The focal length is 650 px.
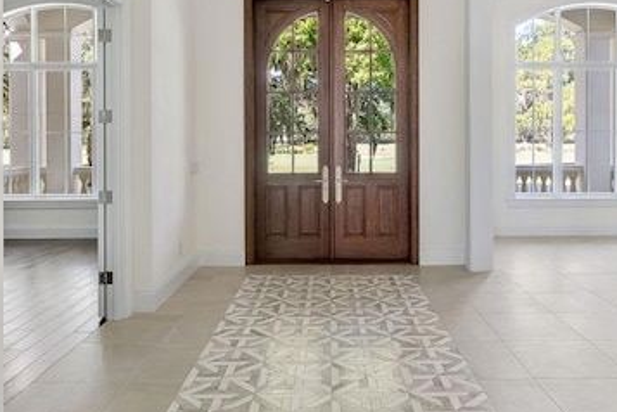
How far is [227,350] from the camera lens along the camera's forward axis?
410cm

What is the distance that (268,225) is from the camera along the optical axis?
679cm

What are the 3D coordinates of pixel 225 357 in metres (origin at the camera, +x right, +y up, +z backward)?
(-0.49, -0.89, -3.97)

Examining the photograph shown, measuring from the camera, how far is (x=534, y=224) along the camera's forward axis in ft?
27.9

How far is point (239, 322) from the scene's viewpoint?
4677 millimetres

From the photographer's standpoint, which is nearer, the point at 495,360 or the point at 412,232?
the point at 495,360

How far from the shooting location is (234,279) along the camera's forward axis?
607 centimetres

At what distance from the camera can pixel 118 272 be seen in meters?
4.87

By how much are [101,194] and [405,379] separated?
2.63m

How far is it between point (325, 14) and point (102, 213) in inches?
123

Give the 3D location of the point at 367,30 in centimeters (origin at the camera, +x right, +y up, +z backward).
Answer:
(61, 181, -655)

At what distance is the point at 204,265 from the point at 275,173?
117 cm

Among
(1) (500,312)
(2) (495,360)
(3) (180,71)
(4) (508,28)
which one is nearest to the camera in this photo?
(2) (495,360)

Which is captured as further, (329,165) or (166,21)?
(329,165)

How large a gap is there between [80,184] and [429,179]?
496cm

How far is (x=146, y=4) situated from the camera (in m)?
4.87

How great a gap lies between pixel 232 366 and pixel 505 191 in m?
5.70

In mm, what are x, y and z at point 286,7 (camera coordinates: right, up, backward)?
(-232, 2047, -6577)

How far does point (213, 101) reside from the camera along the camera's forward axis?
6520mm

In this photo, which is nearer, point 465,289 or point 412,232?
point 465,289

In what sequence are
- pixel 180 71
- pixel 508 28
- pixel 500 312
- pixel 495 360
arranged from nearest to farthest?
pixel 495 360, pixel 500 312, pixel 180 71, pixel 508 28

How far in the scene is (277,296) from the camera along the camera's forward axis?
17.7 ft

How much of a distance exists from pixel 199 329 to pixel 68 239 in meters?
4.82
